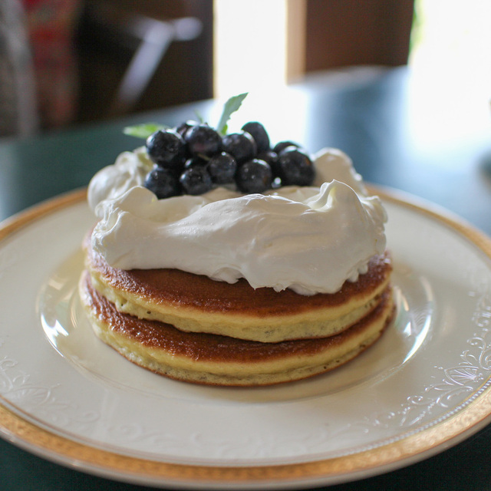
<question>Tell me the width of the blueberry at (165, 147) in the real world.</question>
<answer>1.6 cm.</answer>
<question>How far does the pancake at (227, 349) lie from the point of view of this shot?</question>
<answer>32.6 cm.</answer>
<question>What's the depth to the dollop of whipped cream?</question>
<answer>31.9 cm.</answer>
<question>I'm curious how long the dollop of whipped cream is.</question>
<answer>10.9 cm.</answer>
<question>Quick one: the stack of pancakes or the green mint leaf at (143, 130), which is farther out from the camera?</question>
<answer>The green mint leaf.</answer>
